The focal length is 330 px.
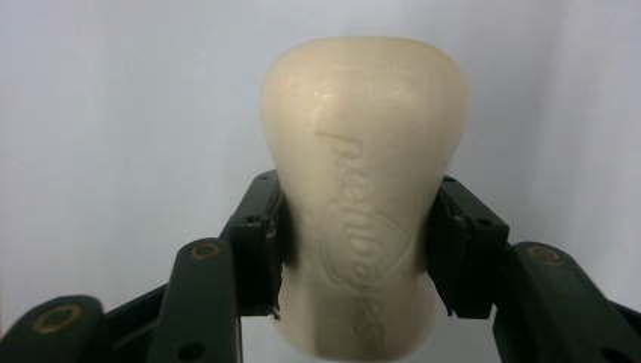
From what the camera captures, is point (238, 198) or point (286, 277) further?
point (238, 198)

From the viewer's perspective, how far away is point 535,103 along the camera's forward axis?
0.133 metres

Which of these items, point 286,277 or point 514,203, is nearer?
point 286,277

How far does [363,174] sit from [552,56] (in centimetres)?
11.3

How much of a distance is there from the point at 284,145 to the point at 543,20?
0.123 m

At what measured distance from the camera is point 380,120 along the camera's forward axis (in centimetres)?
6.4

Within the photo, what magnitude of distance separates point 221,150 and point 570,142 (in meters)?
0.146

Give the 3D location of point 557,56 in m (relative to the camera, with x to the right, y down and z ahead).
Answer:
(0.095, -0.050, 0.130)

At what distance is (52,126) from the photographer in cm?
13.9

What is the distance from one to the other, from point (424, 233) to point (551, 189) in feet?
0.294

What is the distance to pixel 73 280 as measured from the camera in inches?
5.89

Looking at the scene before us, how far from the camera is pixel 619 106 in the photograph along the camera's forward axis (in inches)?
5.23

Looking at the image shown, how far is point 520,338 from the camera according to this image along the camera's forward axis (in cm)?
6.2

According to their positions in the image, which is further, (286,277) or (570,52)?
(570,52)

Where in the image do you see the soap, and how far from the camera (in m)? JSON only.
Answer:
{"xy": [363, 204], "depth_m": 0.074}

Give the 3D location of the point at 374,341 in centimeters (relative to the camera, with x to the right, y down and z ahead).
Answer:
(1.4, 4.1, 8.3)

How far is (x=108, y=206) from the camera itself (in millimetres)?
144

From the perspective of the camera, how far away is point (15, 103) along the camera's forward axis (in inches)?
5.41
